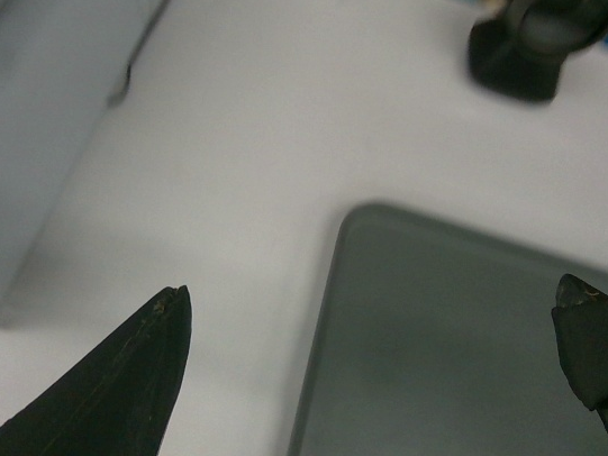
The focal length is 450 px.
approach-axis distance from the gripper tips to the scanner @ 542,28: 324 millimeters.
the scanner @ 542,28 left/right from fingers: Right 176 millimeters.
